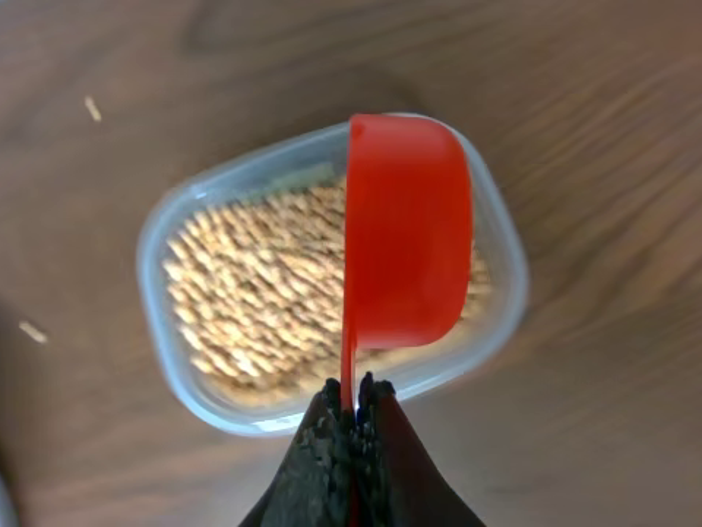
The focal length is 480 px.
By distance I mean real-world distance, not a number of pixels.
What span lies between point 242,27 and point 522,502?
1.080 ft

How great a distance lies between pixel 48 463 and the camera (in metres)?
0.268

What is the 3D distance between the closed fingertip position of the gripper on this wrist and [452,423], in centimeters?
18.5

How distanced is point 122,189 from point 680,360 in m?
0.340

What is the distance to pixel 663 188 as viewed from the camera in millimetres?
278

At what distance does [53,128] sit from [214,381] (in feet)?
0.698

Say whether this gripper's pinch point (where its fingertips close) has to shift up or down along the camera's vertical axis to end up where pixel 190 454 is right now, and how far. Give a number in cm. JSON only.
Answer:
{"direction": "down", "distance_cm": 7.3}

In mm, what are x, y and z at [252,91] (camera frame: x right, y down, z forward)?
(-62, -109, 298)

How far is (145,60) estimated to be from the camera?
0.998 feet

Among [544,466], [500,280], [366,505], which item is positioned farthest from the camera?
[544,466]

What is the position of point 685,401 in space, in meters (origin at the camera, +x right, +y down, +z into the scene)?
(0.181, 0.075, 0.259)

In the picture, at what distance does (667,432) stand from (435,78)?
0.788ft

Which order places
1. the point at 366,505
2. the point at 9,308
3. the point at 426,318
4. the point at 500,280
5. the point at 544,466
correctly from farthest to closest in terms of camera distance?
the point at 9,308
the point at 544,466
the point at 500,280
the point at 426,318
the point at 366,505

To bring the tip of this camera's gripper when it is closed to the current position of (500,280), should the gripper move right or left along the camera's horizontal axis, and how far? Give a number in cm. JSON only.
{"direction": "right", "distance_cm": 6.8}

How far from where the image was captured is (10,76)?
307 millimetres

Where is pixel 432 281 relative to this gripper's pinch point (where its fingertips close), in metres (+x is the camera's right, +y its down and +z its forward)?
(0.018, -0.031, 0.002)

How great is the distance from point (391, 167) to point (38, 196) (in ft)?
0.931

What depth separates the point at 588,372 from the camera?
0.263 metres

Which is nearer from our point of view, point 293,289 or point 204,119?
point 293,289

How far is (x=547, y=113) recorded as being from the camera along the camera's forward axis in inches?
11.34

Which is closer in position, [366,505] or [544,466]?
[366,505]

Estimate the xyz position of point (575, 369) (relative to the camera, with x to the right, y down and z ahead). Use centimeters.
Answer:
(12.4, 5.9, 26.4)

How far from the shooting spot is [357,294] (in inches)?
3.71

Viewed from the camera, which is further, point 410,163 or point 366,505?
point 410,163

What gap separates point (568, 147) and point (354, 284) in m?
0.241

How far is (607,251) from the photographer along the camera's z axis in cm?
27.3

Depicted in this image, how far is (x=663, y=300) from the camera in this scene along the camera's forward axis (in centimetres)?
26.8
